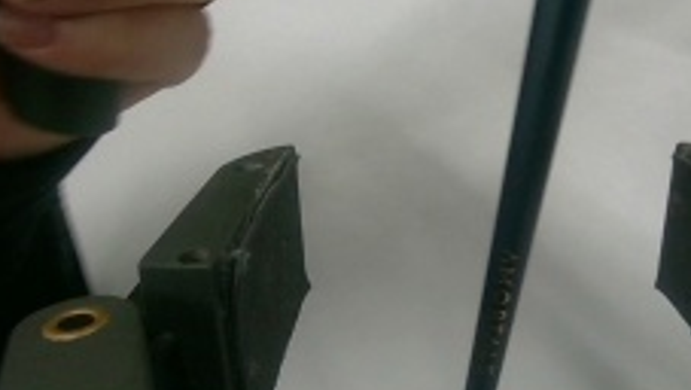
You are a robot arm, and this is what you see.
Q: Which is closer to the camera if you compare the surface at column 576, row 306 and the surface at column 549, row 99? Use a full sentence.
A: Of the surface at column 576, row 306 and the surface at column 549, row 99, nearest the camera position is the surface at column 549, row 99.
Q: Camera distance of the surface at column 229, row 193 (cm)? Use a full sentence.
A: The surface at column 229, row 193 is at a depth of 9 cm.
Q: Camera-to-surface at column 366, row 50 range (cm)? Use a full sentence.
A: From the viewpoint of this photo, the surface at column 366, row 50 is 31 cm away.
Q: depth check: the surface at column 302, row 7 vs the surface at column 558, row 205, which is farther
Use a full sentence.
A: Of the pair the surface at column 302, row 7 and the surface at column 558, row 205, the one farther out is the surface at column 302, row 7.
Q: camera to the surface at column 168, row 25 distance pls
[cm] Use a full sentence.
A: The z-distance from the camera to the surface at column 168, row 25 is 16 cm.
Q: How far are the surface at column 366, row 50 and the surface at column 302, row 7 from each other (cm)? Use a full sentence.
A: In the real scene, the surface at column 366, row 50 and the surface at column 302, row 7 are separated by 9 cm, point to point.
